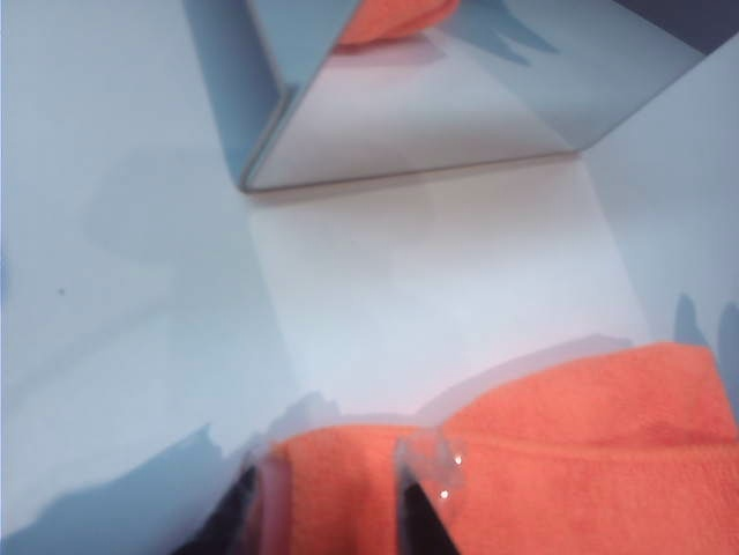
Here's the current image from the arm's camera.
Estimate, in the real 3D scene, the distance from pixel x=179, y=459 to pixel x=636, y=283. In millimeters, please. Looks like 251 mm.
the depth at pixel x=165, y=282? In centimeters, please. Depth: 12.0 cm.
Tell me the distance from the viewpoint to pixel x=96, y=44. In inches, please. Around 4.7 in.
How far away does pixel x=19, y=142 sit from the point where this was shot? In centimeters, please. I'd estimate 10.6 cm.
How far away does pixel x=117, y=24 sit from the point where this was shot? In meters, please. The depth is 0.123 m.
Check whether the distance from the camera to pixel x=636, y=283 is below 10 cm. no
